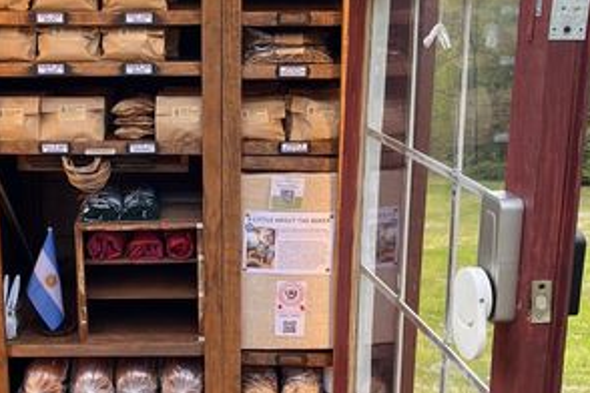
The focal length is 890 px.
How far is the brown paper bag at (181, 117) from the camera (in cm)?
265.8
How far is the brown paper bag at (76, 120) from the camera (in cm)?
268.8
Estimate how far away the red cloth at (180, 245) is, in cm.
289.1
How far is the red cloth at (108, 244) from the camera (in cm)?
287.5
